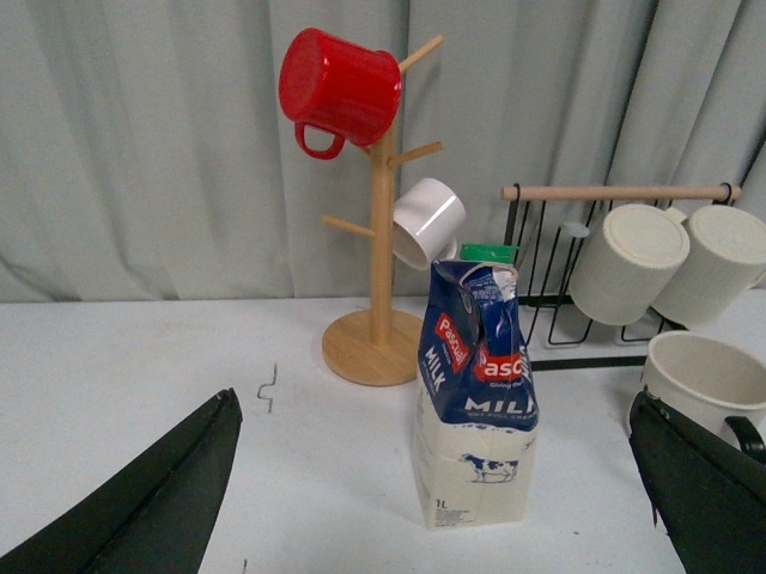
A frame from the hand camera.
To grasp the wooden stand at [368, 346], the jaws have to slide left.
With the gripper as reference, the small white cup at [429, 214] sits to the right.
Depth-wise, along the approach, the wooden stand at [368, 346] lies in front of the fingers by 33.6 centimetres.
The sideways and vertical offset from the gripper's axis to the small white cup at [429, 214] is 3.5 centimetres right and 9.2 centimetres down.
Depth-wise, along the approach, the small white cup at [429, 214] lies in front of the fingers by 35.4 centimetres.
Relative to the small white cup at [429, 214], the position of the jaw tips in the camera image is lower.
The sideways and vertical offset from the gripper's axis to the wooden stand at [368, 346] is 2.4 centimetres left and 23.3 centimetres down.
